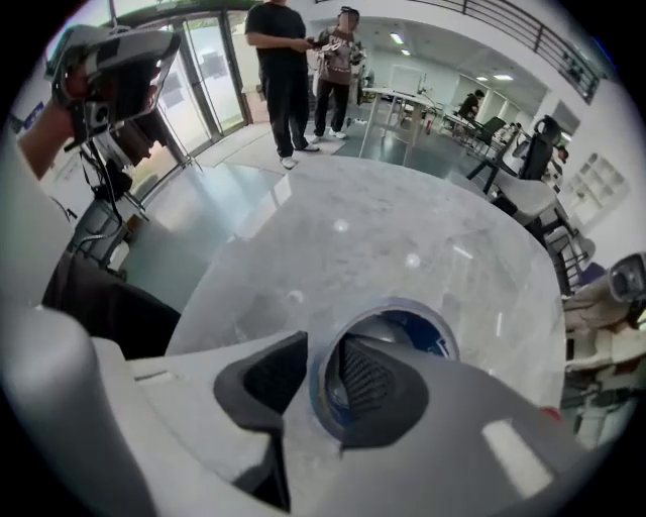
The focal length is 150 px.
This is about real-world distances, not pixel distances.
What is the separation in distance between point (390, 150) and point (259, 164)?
1811 millimetres

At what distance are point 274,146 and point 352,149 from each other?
1.11m

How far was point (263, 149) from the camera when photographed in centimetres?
180.4

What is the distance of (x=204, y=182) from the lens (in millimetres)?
1519

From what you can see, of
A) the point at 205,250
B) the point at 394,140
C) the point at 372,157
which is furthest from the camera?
the point at 394,140

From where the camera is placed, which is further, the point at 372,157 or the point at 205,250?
the point at 372,157

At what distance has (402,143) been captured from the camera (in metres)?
2.00

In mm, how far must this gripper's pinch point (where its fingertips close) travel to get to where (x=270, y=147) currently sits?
2482

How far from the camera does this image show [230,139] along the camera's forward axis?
2.11 metres

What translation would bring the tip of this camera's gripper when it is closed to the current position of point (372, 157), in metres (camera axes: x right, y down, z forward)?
(0.662, -1.363, 1.610)

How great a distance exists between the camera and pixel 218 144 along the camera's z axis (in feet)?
6.74

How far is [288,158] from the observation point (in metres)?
1.54

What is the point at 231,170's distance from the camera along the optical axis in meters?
1.60

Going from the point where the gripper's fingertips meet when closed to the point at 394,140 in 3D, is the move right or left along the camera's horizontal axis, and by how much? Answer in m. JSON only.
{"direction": "right", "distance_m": 1.201}

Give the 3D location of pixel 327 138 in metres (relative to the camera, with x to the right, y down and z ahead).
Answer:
(0.074, -1.822, 1.983)

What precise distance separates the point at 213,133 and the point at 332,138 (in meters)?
2.58

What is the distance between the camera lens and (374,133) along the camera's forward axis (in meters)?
2.15

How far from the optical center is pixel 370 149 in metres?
1.81

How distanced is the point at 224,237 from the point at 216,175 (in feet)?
3.70

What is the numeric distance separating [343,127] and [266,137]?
1351mm

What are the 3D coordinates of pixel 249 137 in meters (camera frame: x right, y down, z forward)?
(-1.254, -2.060, 2.064)

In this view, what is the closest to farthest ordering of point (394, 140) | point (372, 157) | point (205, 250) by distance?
point (205, 250) → point (372, 157) → point (394, 140)

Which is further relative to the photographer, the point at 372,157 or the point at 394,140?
the point at 394,140

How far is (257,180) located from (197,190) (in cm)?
82.8

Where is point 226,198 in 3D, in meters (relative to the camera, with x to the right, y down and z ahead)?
(-0.988, -0.607, 1.352)
